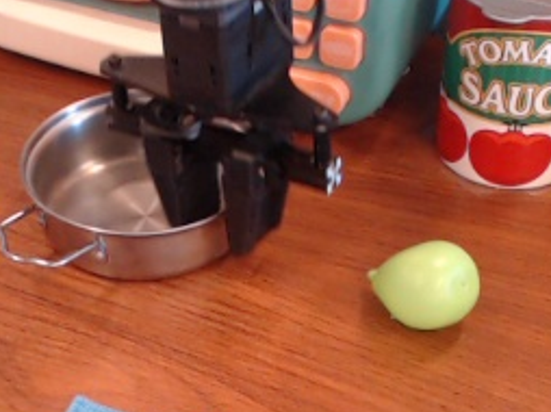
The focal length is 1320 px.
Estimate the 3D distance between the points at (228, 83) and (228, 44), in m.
0.015
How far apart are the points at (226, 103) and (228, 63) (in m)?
0.015
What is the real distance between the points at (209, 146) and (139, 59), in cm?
4.3
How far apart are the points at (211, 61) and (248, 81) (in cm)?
1.9
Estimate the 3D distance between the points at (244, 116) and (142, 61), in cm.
5.5
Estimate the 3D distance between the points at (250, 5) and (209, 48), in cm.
2.1
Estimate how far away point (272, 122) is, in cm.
46.9
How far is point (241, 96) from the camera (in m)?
0.477
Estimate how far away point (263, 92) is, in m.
0.480
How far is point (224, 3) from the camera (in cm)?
44.2
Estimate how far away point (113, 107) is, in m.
0.516
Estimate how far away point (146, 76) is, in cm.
49.3
